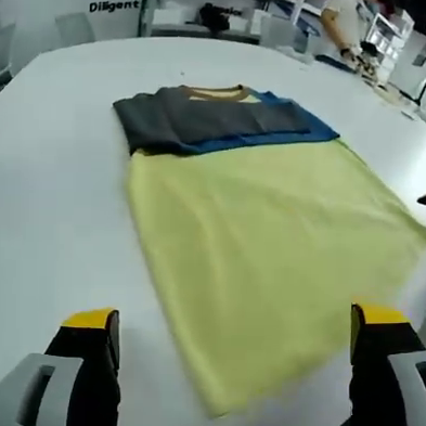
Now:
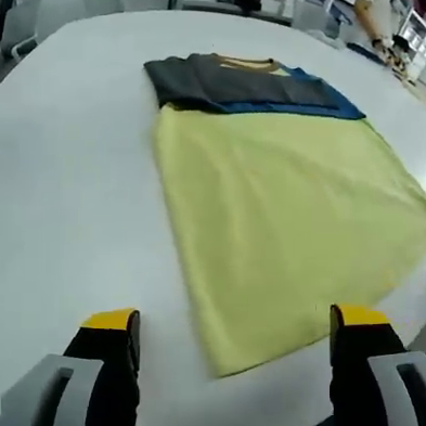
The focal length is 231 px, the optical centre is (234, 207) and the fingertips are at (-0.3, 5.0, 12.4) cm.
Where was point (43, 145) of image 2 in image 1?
[20, 198]
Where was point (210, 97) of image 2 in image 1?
[180, 137]
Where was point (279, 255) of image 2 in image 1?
[262, 297]
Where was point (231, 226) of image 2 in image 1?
[212, 277]
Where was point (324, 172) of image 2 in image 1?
[301, 203]
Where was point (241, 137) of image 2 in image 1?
[214, 175]
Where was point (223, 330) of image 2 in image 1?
[211, 372]
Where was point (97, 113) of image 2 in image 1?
[69, 161]
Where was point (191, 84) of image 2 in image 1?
[160, 123]
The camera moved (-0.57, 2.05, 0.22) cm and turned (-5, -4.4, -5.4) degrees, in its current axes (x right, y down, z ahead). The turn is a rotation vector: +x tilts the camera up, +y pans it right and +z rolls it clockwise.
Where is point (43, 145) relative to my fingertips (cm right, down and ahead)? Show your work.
Same point in image 1: (20, 198)
Lens distortion: too large to triangulate
Depth ≈ 17.0 cm
Right of the camera ≈ -19.7 cm
Down from the camera ≈ -6.3 cm
From the fingertips = (right, down, depth) - fingertips = (-19.7, -6.3, 17.0) - (-0.3, 5.0, 12.4) = (-19.4, -11.3, 4.6) cm
Is that point where the fingertips would close? no
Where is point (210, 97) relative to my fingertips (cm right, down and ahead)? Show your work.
Same point in image 1: (180, 137)
Lens distortion: too large to triangulate
Depth ≈ 25.5 cm
Right of the camera ≈ -2.9 cm
Down from the camera ≈ -13.3 cm
From the fingertips = (right, down, depth) - fingertips = (-2.9, -13.3, 25.5) - (-0.3, 5.0, 12.4) = (-2.6, -18.3, 13.1) cm
Is that point where the fingertips would close? no
